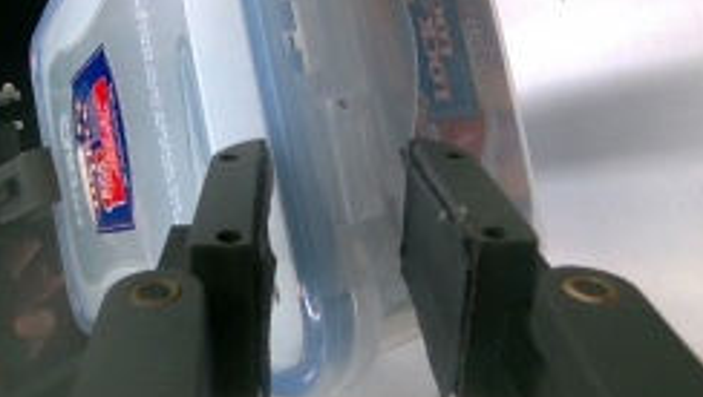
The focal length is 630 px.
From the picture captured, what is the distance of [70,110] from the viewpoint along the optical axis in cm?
28.7

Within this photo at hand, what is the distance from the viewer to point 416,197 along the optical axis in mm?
104

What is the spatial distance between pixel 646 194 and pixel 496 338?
146mm

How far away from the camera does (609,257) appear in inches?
8.52

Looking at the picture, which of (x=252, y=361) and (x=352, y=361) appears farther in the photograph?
(x=352, y=361)

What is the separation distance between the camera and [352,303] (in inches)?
4.76

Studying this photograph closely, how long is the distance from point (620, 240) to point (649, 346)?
0.160m

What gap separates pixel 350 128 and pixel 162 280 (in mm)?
60

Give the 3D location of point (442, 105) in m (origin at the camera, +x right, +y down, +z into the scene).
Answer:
(0.022, -0.024, 0.159)

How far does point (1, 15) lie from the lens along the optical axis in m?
1.144

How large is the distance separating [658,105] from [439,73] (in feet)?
0.299

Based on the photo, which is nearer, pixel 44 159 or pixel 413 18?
pixel 413 18

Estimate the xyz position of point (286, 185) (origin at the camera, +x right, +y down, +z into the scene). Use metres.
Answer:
(-0.013, -0.003, 0.119)

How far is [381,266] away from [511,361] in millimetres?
47

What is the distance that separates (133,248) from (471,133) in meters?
0.156

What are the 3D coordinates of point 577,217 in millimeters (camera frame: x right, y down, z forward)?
(78, 6, 229)

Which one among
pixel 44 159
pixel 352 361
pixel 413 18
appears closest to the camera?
pixel 352 361

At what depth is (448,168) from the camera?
10.0 centimetres

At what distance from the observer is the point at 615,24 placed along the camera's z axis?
0.228 metres

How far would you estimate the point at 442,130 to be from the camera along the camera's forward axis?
6.20 inches

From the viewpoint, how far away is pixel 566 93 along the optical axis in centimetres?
24.1

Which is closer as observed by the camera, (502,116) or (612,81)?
(502,116)

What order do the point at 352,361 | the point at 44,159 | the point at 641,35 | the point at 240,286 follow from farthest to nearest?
the point at 44,159 → the point at 641,35 → the point at 352,361 → the point at 240,286
